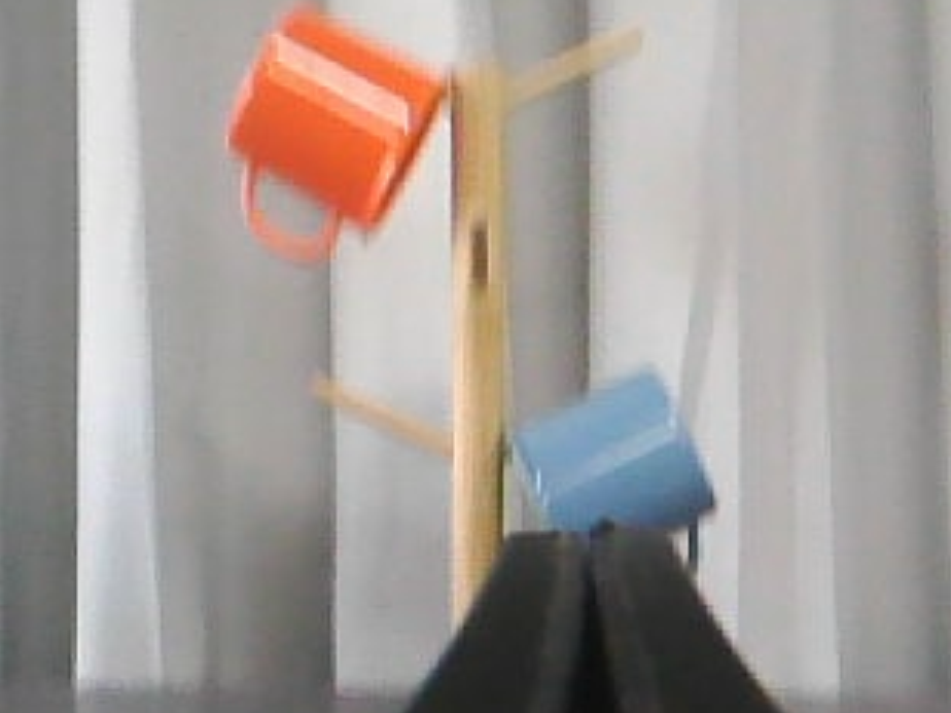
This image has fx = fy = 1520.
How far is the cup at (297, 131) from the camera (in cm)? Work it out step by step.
True span ≈ 7.0 cm
Endpoints: (236, 101), (399, 182)
Apparent span = sqrt((399 - 236)^2 + (182 - 101)^2) = 182 px
Distance from the camera = focal length * true span / apparent span = 1520 * 7.0 / 182 = 58.5 cm
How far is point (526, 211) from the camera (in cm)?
78.0
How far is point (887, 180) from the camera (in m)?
0.77
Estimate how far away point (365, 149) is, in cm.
58.0
